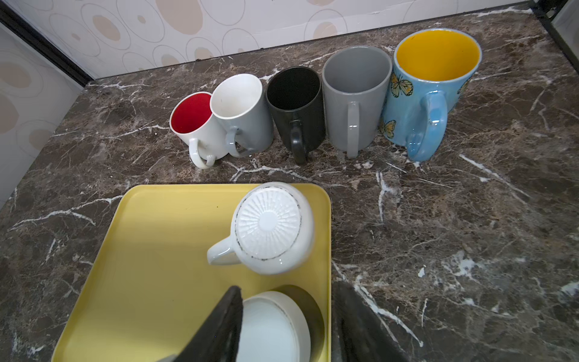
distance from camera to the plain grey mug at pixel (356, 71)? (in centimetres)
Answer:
27.5cm, roughly.
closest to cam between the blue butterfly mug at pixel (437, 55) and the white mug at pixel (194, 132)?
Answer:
The blue butterfly mug is in front.
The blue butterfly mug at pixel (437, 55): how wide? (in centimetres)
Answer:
Probably around 7.7cm.
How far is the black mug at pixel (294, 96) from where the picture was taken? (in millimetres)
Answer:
Maybe 325mm.
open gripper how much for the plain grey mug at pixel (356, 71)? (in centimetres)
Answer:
About 7.6cm, judging by the image.
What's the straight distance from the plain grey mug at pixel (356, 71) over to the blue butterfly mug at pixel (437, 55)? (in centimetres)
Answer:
My estimate is 9.5cm.
